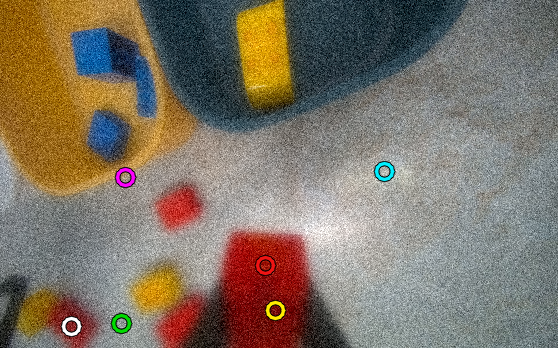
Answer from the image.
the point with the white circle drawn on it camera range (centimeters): 27
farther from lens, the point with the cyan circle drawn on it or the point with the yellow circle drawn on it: point with the cyan circle drawn on it
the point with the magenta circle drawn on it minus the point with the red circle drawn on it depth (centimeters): 16
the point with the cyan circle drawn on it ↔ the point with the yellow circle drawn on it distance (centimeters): 14
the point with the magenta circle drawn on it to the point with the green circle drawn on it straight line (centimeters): 21
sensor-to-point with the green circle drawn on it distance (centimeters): 28
